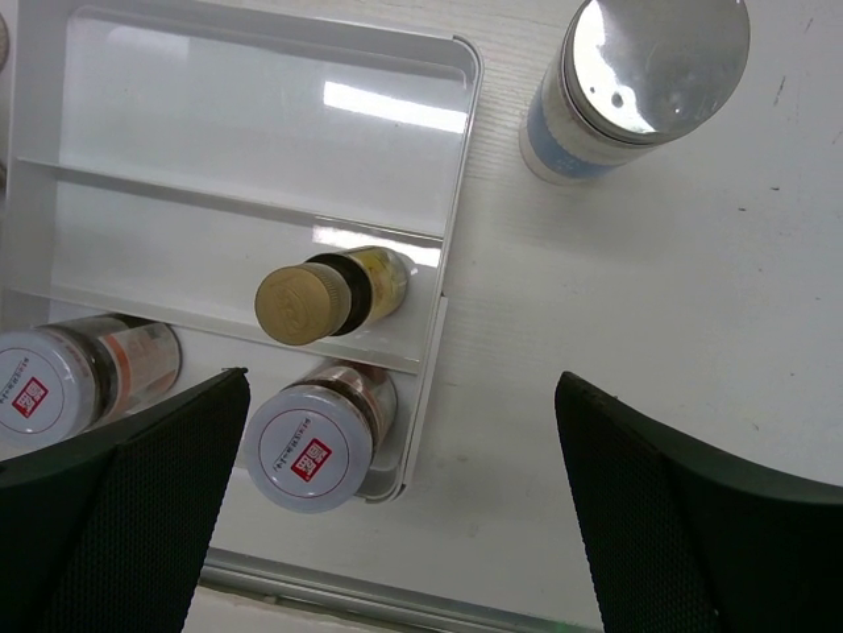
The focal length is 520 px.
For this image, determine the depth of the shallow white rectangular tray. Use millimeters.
Depth: 326 millimetres.
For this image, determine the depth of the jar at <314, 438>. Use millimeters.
Depth: 245 millimetres.
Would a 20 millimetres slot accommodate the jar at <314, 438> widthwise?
No
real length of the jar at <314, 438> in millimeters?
That's around 87 millimetres.
